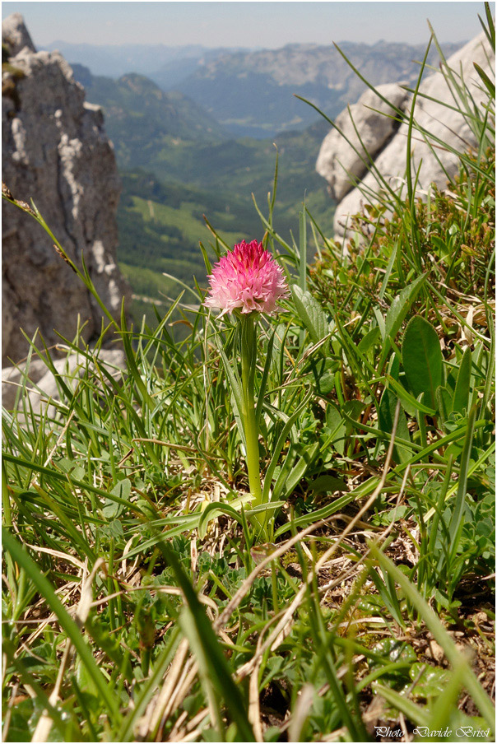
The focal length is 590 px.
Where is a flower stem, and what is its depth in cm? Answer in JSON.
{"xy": [250, 409], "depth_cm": 25.4}
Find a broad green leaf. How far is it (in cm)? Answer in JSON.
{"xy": [422, 358], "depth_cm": 26.6}
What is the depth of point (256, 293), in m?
0.247
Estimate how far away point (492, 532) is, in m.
0.239
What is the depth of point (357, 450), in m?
0.276
